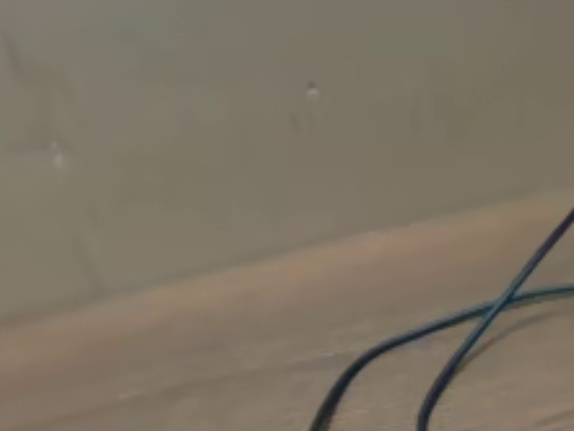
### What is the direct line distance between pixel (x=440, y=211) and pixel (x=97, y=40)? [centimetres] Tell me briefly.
About 27.6 cm apart.

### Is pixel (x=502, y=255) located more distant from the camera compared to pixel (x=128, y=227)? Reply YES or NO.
NO

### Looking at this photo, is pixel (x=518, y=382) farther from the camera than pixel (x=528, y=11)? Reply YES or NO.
NO

